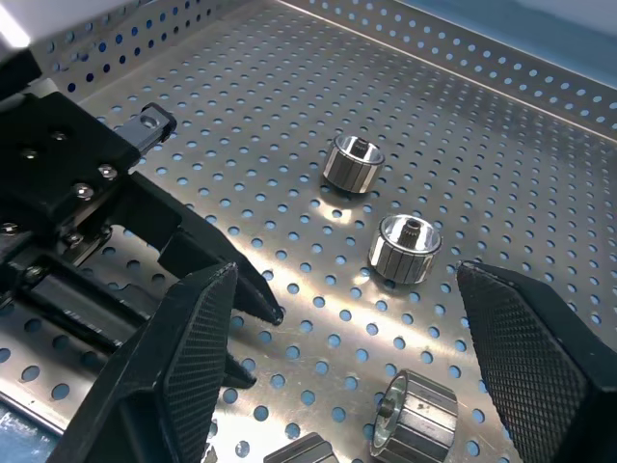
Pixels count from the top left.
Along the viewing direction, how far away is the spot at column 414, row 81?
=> about 38.0 cm
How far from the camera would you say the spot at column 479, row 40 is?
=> about 37.9 cm
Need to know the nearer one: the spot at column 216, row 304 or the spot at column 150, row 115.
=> the spot at column 216, row 304
